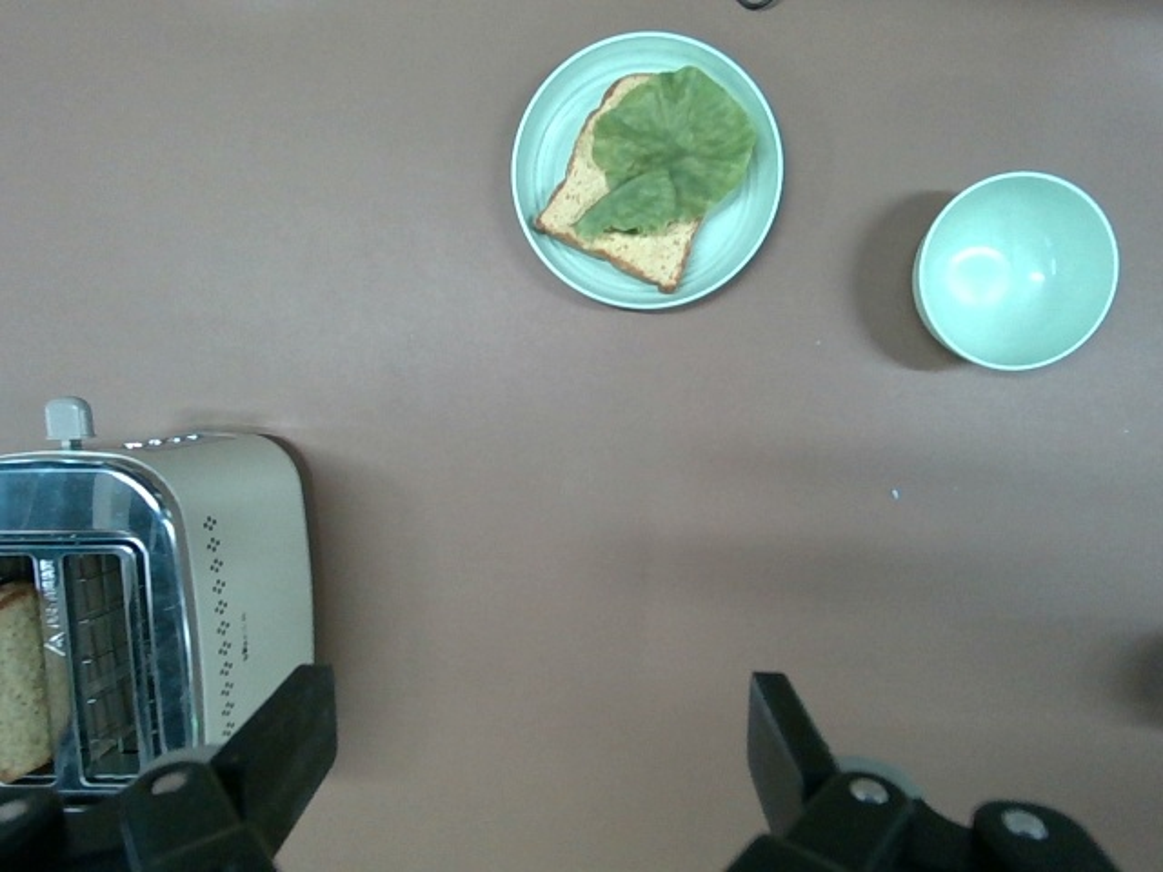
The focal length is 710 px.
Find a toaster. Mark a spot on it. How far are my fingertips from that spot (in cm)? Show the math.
Where the fingertips would meet: pixel (543, 710), depth ≈ 16.4 cm
Toaster: pixel (164, 549), depth ≈ 39.6 cm
Forward = object depth − fingertip depth = 39.6 − 16.4 = 23.2 cm
Right of the fingertips ≈ -22.9 cm
Down from the fingertips ≈ -0.2 cm
Straight-line distance = √(forward² + right² + down²) = √(23.2² + (-22.9)² + (-0.2)²) = 32.6 cm
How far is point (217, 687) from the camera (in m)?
0.427
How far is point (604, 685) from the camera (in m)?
0.581
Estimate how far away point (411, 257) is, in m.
0.552
